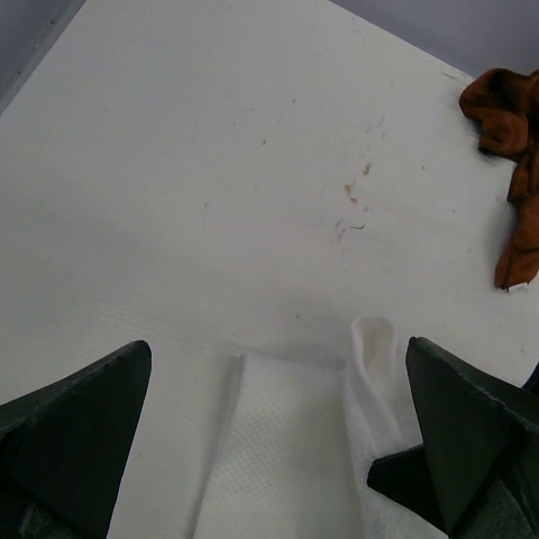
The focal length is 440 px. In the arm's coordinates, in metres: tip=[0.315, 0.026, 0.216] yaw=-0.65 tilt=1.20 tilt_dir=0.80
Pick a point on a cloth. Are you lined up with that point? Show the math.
Cloth: at (310, 426)
Going straight down, the gripper lands at: (213, 391)
Offset right in the image ~ 0.077 m
Offset up in the image ~ -0.025 m
Image right, in the arm's axes = (cos(yaw), sin(yaw)) = (cos(-0.65), sin(-0.65)) = (0.796, -0.605)
Image up, in the arm's axes = (-sin(yaw), cos(yaw)) = (0.605, 0.796)
Move = offset right * image right + offset up * image up = 0.077 * (0.796, -0.605) + (-0.025) * (0.605, 0.796) = (0.046, -0.066) m
Target = tip + move = (0.315, 0.026) + (0.046, -0.066) = (0.361, -0.040) m
Distance to move = sqrt(0.046**2 + (-0.066)**2) = 0.080 m
Lined up (within 0.02 m)? 0.080 >= 0.02, so no
